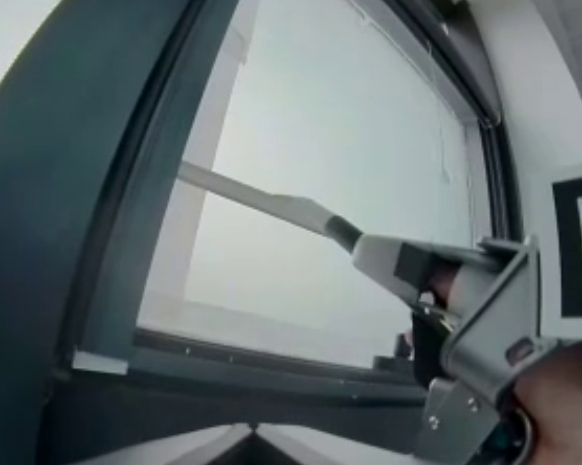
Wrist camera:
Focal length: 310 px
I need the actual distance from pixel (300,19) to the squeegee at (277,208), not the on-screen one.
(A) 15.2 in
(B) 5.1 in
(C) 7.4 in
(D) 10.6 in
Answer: (A) 15.2 in
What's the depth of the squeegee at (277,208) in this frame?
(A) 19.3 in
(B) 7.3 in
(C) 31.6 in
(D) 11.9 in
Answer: (D) 11.9 in
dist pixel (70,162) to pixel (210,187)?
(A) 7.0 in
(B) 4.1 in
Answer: (A) 7.0 in
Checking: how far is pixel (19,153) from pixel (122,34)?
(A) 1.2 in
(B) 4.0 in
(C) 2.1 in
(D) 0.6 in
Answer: (B) 4.0 in
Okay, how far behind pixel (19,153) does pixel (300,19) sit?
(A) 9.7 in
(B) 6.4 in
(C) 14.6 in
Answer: (C) 14.6 in
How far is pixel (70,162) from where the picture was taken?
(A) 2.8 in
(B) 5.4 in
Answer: (B) 5.4 in
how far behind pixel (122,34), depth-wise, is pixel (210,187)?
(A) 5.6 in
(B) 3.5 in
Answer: (A) 5.6 in
